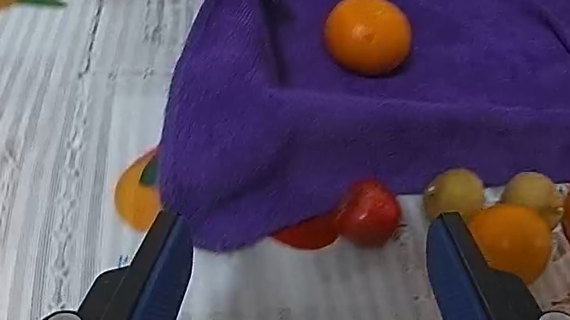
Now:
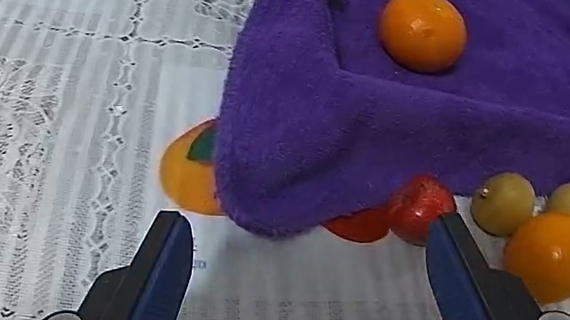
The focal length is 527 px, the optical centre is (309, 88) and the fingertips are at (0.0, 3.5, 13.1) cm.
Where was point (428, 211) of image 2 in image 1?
[370, 214]
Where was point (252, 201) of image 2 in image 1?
[196, 219]
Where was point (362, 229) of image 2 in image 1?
[309, 237]
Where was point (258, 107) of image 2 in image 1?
[195, 131]
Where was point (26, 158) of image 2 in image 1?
out of view
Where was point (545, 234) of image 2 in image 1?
[493, 226]
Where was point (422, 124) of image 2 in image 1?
[360, 131]
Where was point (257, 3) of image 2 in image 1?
[193, 31]
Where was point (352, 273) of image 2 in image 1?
[302, 279]
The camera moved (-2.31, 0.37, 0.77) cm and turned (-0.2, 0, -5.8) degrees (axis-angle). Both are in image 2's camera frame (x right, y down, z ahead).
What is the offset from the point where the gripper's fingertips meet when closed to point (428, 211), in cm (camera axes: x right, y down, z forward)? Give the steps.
In image 1: (370, 214)
Lens distortion: small
Without the rotation = (370, 214) rotated by (0.2, 0, 5.8) degrees = (357, 218)
Parallax in x = 357 - 428 = -71 px
Pixels from centre = 357 - 309 = 48 px
Depth = (focal length * move right - pixels from centre * move ahead) / parallax = (527 * (-2.31) - 48 * 0.77) / (-71) = (-1217.37 - 36.96) / (-71) = -1254.33 / (-71) = 17.7 cm
Right of the camera: about 4.2 cm
Down from the camera: about 4.3 cm
From the fingertips = (right, down, depth) - fingertips = (4.2, 4.3, 17.7) - (0.0, 3.5, 13.1) = (4.2, 0.8, 4.6) cm
Would the fingertips close on that exact spot? no
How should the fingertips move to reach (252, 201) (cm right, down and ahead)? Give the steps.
In image 1: (196, 219)
Lens distortion: small
Without the rotation = (196, 219) rotated by (0.2, 0, 5.8) degrees = (184, 205)
Parallax in x = 184 - 252 = -68 px
Pixels from centre = 184 - 309 = -125 px
Depth = (focal length * move right - pixels from centre * move ahead) / parallax = (527 * (-2.31) - (-125) * 0.77) / (-68) = (-1217.37 - (-96.25)) / (-68) = -1121.12 / (-68) = 16.5 cm
Right of the camera = (x - centre x) * depth / focal length = (252 - 309) * 16.5 / 527 = -1.8 cm
Down from the camera = (y - centre y) * depth / focal length = (201 - 88) * 16.5 / 527 = 3.5 cm
From the fingertips = (right, down, depth) - fingertips = (-1.8, 3.5, 16.5) - (0.0, 3.5, 13.1) = (-1.8, 0.0, 3.4) cm
Would the fingertips close on that exact spot? no
